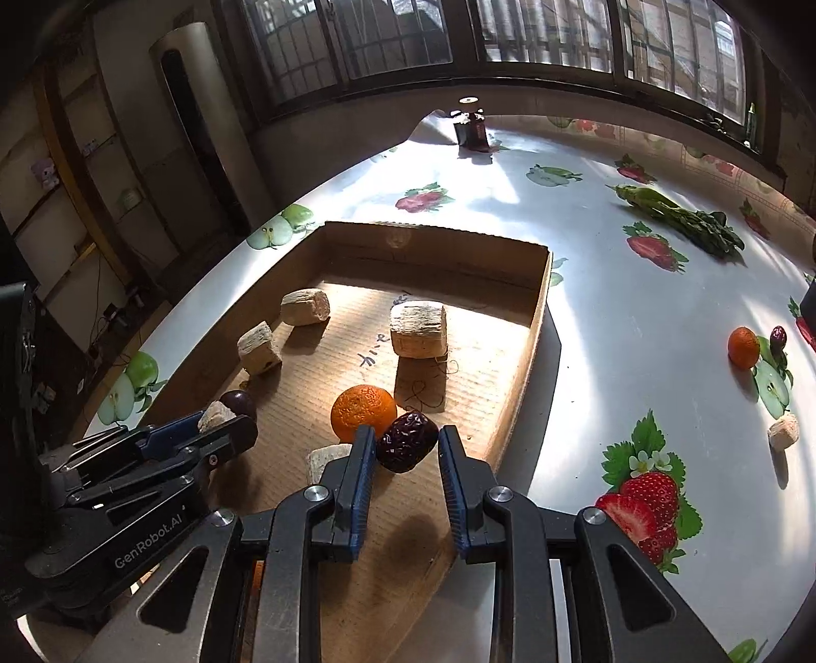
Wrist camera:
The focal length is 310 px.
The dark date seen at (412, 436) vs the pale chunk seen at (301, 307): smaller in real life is the dark date.
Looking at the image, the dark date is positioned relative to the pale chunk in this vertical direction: down.
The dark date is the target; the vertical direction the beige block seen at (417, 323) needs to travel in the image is down.
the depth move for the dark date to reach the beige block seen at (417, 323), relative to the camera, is farther
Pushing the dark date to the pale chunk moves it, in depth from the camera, farther
